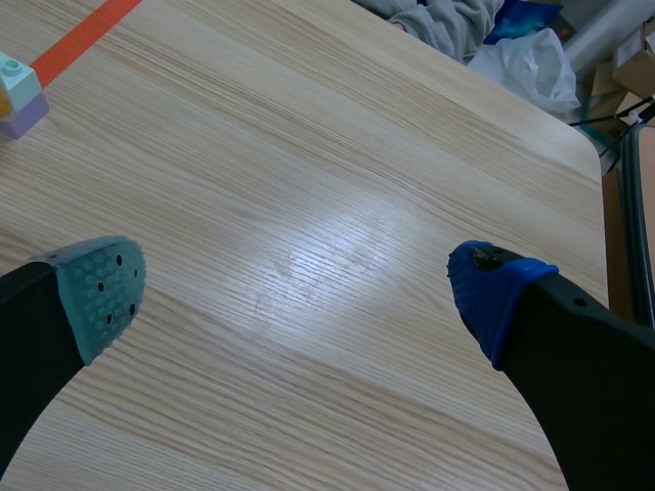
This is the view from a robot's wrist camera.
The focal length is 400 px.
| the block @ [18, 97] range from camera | 10.1 inches. |
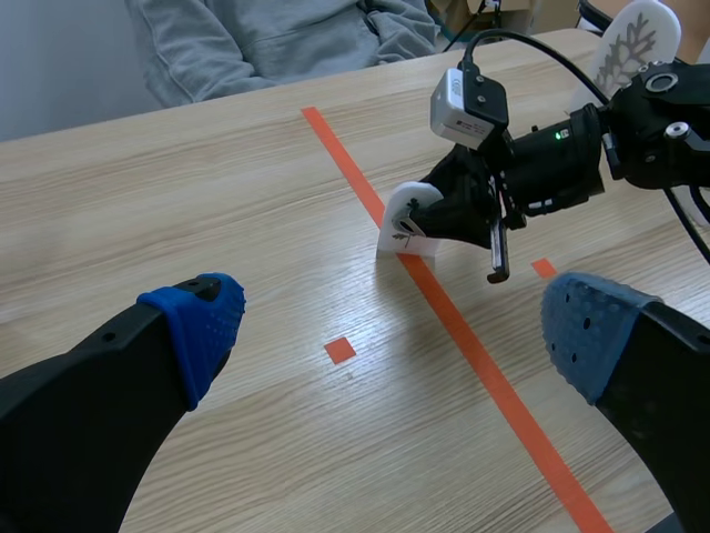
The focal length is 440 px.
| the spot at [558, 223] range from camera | 18.2 inches. |
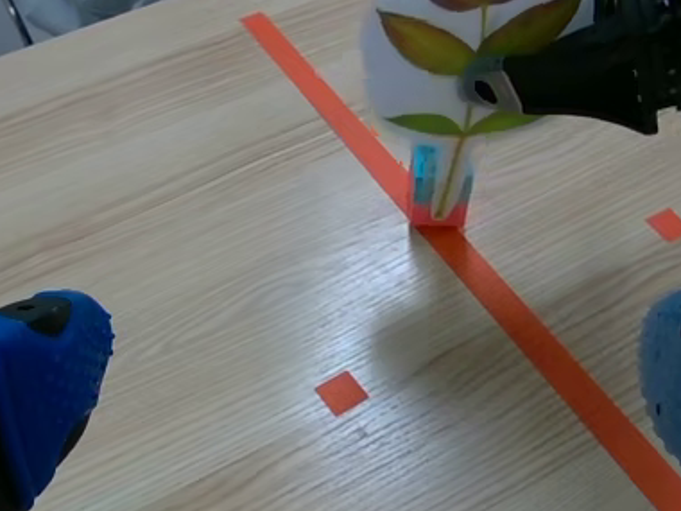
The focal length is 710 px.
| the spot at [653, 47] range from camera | 10.6 inches. |
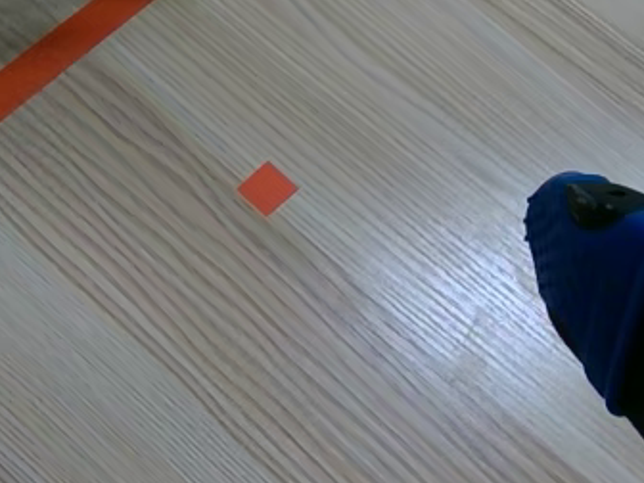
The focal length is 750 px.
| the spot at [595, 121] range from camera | 14.4 inches. |
